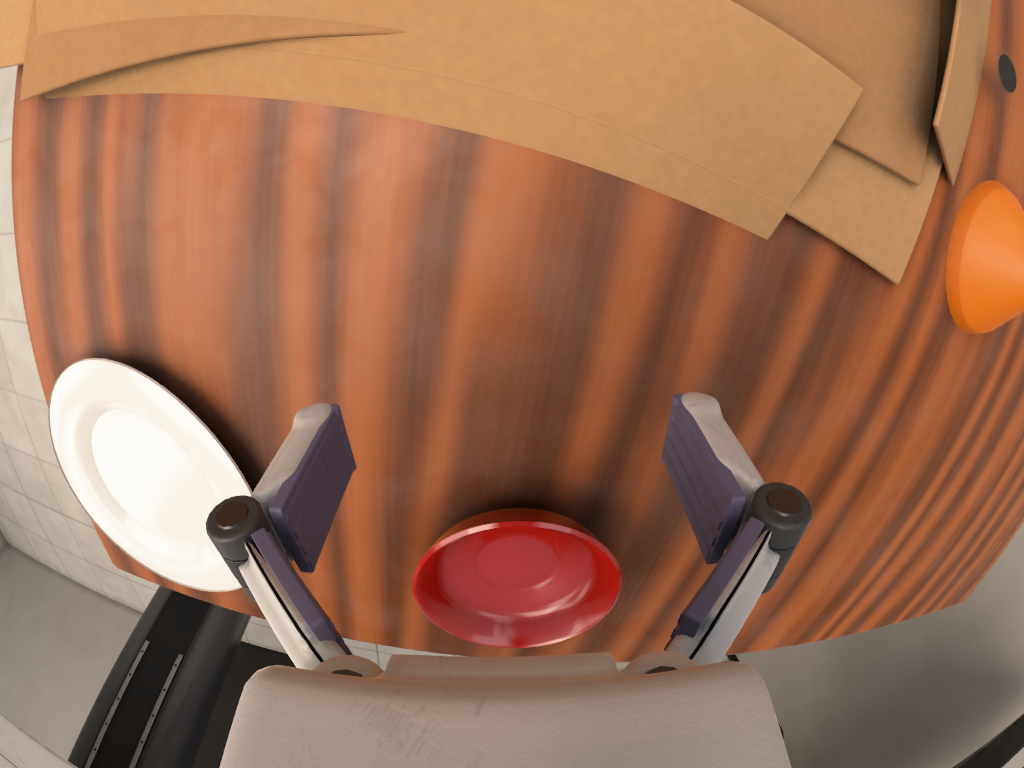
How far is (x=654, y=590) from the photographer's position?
27.2cm

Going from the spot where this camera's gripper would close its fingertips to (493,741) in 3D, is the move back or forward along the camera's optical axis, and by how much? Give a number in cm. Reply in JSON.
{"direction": "back", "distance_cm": 9.4}

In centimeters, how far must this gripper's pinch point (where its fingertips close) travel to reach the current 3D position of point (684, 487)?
5.4

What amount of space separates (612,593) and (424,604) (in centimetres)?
10.1

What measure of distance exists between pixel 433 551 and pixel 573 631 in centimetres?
10.4

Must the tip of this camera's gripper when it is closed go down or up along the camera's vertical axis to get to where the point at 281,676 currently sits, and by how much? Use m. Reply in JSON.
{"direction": "down", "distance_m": 0.024}

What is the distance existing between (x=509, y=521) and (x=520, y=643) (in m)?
0.11

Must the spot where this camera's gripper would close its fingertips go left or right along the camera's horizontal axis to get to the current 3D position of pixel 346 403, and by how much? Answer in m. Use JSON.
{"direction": "left", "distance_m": 0.075}

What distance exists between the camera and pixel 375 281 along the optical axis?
182 mm

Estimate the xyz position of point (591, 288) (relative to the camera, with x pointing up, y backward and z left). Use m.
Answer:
(0.039, -0.185, -0.032)

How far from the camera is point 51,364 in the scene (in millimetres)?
193

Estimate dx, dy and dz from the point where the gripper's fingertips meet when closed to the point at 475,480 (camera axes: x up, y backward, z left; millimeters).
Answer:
(-34, -92, 17)

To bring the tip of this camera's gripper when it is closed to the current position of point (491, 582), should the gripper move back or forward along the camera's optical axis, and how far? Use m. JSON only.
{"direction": "forward", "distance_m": 0.118}

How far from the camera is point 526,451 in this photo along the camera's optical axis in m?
0.22

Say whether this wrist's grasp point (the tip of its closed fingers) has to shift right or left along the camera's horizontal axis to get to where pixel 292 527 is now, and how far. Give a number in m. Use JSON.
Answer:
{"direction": "left", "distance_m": 0.049}

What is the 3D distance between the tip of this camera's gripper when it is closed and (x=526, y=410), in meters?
0.07

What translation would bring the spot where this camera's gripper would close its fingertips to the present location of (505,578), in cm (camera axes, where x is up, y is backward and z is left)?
(-9.8, -11.6, 0.2)

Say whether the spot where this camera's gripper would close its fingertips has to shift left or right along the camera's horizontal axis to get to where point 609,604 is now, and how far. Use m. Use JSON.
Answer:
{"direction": "right", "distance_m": 0.055}

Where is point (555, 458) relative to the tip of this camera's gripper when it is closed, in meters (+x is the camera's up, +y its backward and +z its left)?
(-0.022, -0.086, -0.023)

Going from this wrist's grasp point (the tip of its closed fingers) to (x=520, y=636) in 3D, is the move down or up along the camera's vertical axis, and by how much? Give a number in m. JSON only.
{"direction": "down", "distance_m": 0.138}
